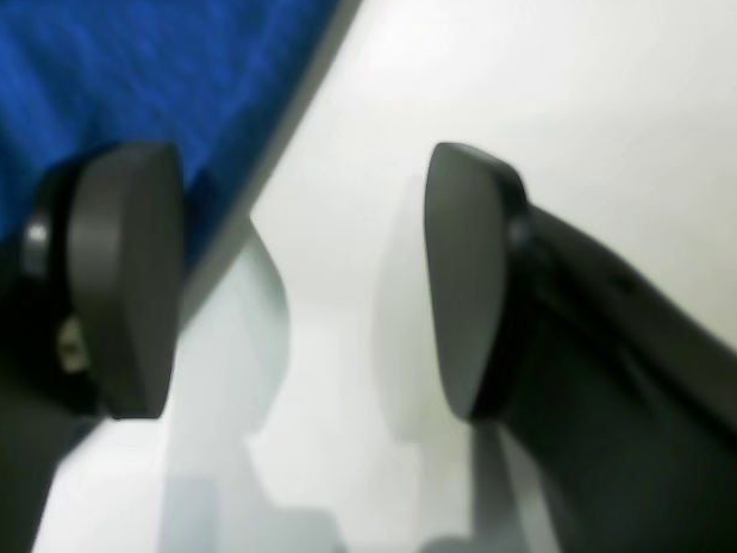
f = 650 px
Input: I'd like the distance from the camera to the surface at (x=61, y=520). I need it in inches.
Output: It's about 5.7 in away.
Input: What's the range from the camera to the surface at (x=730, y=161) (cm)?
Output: Its depth is about 11.8 cm.
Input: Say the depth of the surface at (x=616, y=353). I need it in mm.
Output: I'd say 68 mm.
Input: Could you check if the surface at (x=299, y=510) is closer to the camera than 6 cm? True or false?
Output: false
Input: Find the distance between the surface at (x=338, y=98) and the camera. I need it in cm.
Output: I'd say 13.0 cm.
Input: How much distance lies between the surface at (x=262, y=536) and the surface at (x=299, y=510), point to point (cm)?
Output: Approximately 1.0 cm.
